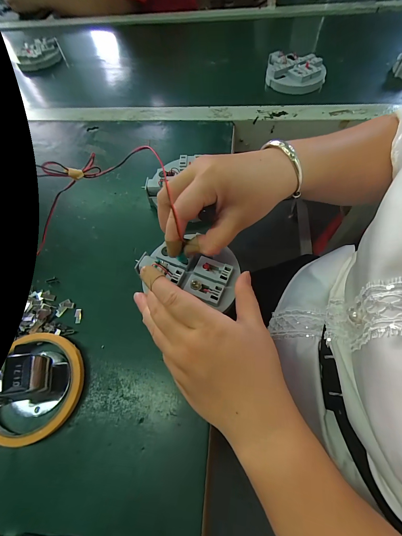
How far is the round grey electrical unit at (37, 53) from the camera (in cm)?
57.8
